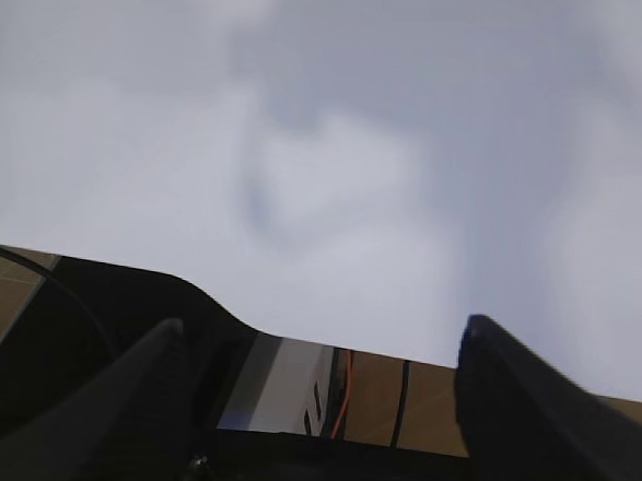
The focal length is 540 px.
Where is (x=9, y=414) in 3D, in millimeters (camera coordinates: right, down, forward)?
(-282, 158, 499)

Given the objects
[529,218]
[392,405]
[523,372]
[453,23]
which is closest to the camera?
[523,372]

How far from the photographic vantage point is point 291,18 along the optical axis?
239 millimetres

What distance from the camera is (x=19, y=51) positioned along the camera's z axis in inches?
10.08

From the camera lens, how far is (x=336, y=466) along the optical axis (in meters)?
0.289

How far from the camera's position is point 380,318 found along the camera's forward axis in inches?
10.97

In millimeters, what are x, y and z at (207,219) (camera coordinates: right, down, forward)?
(-58, -11, 272)

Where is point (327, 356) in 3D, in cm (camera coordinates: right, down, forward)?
(1.1, 19.9, 92.8)

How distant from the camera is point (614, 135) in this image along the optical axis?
240 mm

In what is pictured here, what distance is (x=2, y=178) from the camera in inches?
10.89

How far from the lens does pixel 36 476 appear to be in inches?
2.60

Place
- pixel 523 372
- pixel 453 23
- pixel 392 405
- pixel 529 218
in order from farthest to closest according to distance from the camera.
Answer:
pixel 392 405
pixel 529 218
pixel 453 23
pixel 523 372

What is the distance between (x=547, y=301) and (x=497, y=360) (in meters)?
0.187

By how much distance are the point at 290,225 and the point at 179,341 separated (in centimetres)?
16.0

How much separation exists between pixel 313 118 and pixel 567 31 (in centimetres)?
11.6

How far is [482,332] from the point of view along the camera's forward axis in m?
0.108

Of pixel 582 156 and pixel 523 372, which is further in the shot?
pixel 582 156

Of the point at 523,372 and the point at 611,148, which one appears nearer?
the point at 523,372

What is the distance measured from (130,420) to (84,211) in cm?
21.4

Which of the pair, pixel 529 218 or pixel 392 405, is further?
pixel 392 405

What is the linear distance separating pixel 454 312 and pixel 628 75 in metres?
0.133

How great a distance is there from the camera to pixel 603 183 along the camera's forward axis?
0.809ft

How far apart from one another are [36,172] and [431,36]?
0.670 ft
